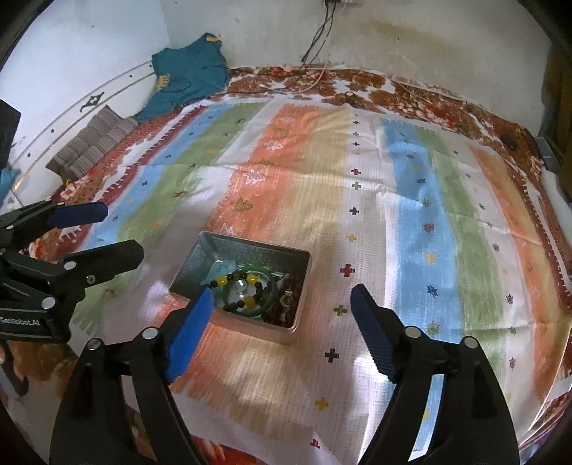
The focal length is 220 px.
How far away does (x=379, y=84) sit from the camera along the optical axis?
683 millimetres

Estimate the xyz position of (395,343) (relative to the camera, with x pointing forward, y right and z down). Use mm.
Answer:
(68, 42, 42)

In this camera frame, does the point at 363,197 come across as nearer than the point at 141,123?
Yes

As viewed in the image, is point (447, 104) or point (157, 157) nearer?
point (157, 157)

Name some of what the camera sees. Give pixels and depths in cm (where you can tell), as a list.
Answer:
- striped cushion [97,146]
- green bangle [250,313]
- shallow metal tin [195,256]: 24.8 cm

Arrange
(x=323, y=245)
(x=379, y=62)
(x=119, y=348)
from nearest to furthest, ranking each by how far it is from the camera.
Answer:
(x=119, y=348) < (x=323, y=245) < (x=379, y=62)

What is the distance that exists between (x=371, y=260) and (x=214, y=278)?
211 mm

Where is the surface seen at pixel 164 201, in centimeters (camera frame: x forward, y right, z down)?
(38.1, -23.7, -6.4)

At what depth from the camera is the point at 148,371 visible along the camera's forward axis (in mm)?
48

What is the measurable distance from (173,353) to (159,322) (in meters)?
0.218

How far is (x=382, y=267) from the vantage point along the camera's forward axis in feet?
0.896

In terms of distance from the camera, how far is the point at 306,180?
39.2 centimetres

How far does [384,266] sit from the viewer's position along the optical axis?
0.273 meters

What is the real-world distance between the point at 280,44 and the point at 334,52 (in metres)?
0.252

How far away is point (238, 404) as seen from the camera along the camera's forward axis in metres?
0.171

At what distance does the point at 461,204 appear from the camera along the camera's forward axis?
1.145ft

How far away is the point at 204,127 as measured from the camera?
0.563m

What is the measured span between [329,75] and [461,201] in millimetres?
753
